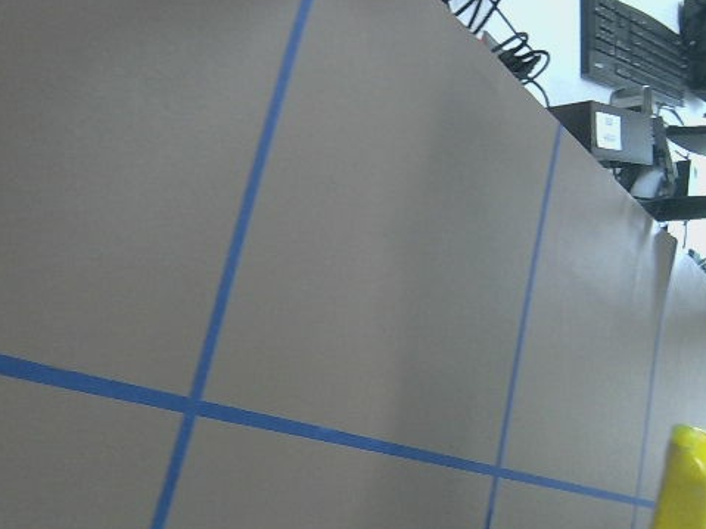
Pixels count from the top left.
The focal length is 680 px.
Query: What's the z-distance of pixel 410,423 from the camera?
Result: ~70.8 centimetres
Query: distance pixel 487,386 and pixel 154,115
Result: ~51.3 centimetres
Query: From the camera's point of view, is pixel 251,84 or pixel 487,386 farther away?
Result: Pixel 487,386
